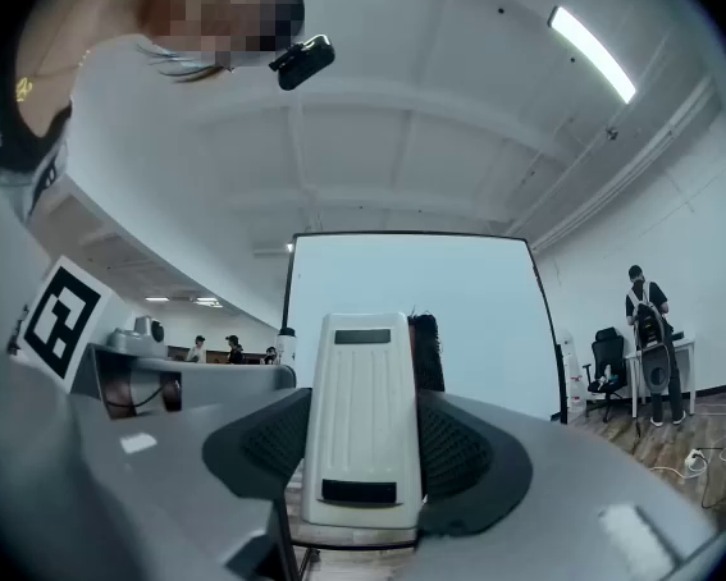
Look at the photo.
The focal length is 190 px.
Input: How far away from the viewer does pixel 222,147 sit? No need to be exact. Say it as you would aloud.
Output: one hundred eighty centimetres
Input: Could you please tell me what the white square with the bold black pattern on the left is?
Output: A fiducial marker
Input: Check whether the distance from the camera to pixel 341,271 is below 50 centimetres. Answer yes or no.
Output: no
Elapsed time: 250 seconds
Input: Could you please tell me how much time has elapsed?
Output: The elapsed time is 250 seconds.
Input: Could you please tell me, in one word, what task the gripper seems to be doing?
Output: Grasping
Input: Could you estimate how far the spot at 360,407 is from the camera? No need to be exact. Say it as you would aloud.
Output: eight centimetres
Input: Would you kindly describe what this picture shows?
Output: A fisheye view from a gripper shows a pale, ribbed object between its dark jaws, with a large white panel behind it and people in a bright white-walled room.
